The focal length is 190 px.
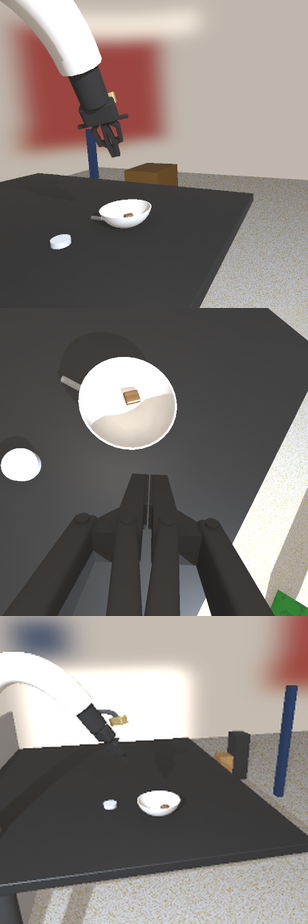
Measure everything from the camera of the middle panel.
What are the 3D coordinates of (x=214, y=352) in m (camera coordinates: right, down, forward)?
(0.122, -0.219, 0.384)

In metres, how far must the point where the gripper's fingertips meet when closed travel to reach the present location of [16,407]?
0.303

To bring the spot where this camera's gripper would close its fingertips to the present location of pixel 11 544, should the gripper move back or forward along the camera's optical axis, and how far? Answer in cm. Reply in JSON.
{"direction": "forward", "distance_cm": 16.6}

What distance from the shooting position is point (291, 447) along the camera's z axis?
1.521 m

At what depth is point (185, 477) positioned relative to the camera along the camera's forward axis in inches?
13.19

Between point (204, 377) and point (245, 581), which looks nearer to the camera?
point (245, 581)

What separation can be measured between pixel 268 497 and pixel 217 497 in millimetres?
1320

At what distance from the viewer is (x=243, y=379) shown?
1.273 feet

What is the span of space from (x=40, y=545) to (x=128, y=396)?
10.42 inches

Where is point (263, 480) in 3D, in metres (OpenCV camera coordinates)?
(0.207, 0.034, 0.364)

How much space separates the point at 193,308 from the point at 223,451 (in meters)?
0.297

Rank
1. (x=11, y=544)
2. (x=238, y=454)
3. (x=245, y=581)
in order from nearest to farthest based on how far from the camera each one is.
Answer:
(x=245, y=581) < (x=11, y=544) < (x=238, y=454)

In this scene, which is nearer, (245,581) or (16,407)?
(245,581)

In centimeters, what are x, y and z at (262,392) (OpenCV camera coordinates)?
(22.3, -14.3, 39.3)

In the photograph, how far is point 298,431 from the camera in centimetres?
155.7

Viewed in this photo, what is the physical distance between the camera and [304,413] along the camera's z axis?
1596 millimetres

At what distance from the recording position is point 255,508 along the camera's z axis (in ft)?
4.543

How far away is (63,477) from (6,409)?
0.448ft

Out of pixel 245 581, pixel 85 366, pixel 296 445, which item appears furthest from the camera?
pixel 296 445

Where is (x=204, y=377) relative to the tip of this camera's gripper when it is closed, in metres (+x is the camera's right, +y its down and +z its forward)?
(0.100, -0.176, 0.266)

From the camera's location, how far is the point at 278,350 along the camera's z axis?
0.417m

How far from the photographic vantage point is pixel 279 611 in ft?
4.064

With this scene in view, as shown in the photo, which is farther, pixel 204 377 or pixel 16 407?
pixel 204 377

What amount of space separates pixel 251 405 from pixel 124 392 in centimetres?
25.2

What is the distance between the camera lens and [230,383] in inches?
14.99

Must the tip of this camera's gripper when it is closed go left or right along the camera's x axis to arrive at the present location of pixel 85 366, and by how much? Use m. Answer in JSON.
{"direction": "left", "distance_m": 0.116}

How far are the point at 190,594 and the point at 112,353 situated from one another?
428mm
